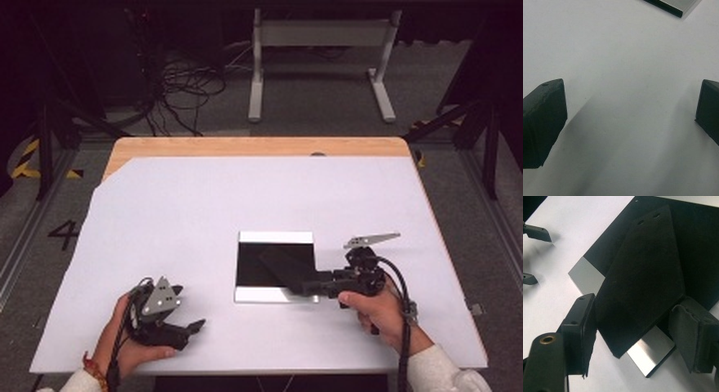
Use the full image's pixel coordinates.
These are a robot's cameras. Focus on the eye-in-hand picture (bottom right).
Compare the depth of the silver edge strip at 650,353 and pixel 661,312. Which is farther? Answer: Looks like the silver edge strip at 650,353.
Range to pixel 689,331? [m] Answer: Close to 0.075 metres.
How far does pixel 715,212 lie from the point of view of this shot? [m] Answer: Depth: 0.148 metres.
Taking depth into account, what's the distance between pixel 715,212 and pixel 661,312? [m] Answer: The distance is about 0.114 metres.
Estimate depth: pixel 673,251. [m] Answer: It's roughly 0.114 metres from the lens.
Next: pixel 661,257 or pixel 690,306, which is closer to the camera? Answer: The nearer one is pixel 690,306.
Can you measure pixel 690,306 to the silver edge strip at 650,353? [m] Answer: 0.056 metres or so.
